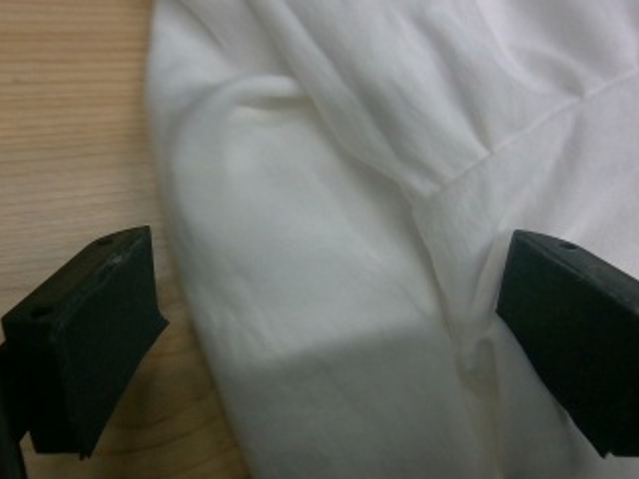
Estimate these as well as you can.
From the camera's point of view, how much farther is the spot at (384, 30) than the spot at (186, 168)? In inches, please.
1.4
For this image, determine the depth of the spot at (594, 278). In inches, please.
3.1
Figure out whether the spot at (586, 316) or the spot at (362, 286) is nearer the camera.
spot at (586, 316)
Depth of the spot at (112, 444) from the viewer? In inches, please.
3.6
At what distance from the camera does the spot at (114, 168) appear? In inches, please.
4.3
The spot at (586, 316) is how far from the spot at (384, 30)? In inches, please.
3.8
